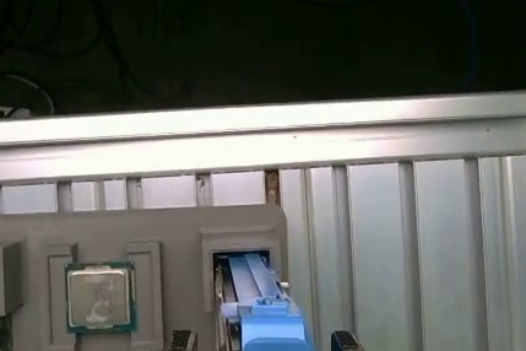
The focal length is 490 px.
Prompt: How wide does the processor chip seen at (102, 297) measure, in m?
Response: Best guess: 0.04 m.

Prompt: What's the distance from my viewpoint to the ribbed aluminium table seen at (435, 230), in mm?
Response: Close to 286 mm.

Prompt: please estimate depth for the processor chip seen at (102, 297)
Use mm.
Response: 256 mm or so.

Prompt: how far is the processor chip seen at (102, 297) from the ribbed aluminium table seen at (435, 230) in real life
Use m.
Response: About 0.19 m.

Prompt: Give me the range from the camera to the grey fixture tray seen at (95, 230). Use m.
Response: Close to 0.27 m.

